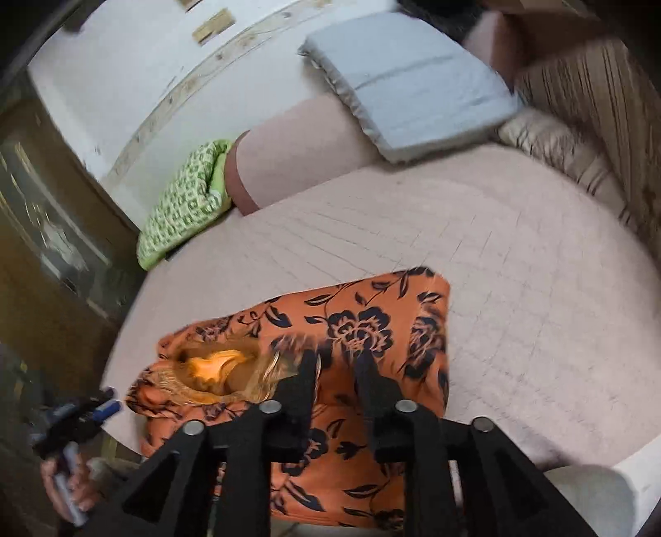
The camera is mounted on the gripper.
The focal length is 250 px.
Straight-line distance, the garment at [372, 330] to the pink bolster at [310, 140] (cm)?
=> 56.7
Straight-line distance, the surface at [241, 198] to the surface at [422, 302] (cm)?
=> 69.7
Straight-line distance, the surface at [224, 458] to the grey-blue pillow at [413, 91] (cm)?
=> 60.1
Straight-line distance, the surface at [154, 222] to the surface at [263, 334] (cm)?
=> 82.3
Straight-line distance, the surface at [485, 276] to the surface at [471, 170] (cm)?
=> 25.9
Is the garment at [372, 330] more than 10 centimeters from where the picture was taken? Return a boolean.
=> true
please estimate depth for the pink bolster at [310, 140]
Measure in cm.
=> 58.8
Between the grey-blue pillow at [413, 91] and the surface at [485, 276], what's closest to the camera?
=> surface at [485, 276]
